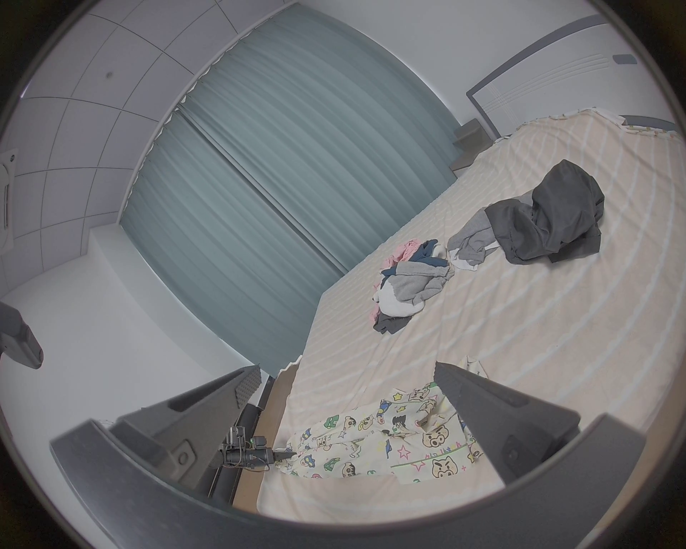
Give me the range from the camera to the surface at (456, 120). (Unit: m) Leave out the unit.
1.21
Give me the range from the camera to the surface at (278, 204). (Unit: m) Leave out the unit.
1.42
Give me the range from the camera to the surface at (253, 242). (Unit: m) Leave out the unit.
1.55
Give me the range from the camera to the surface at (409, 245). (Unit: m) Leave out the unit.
0.69
